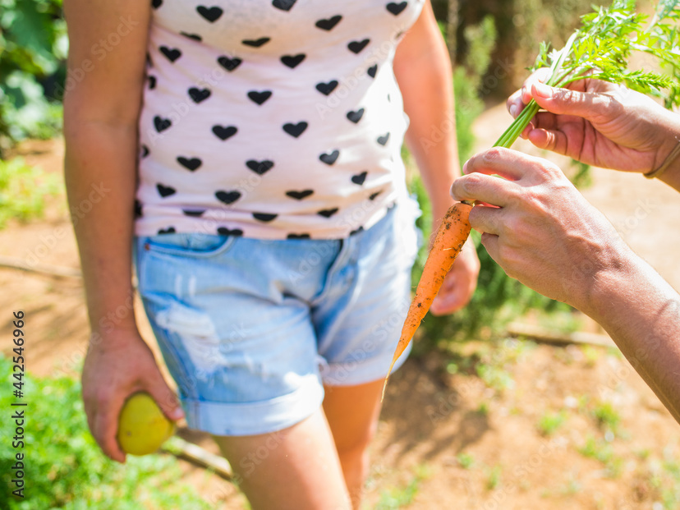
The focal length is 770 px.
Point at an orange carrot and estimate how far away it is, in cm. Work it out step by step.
Pixel: (434, 271)
Edge pixels: (382, 394), (464, 202)
Span in pixels = √((464 − 382)² + (394 − 202)²) = 209 px
Actual span ≈ 18.1 cm
Distance from the camera = focal length × actual span ÷ span in pixels = 770 × 18.1 ÷ 209 = 66.7 cm
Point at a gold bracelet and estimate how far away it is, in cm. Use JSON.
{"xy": [675, 149], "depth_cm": 64.3}
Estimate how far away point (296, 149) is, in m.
0.63
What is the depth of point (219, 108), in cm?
60.9
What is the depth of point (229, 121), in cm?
61.2
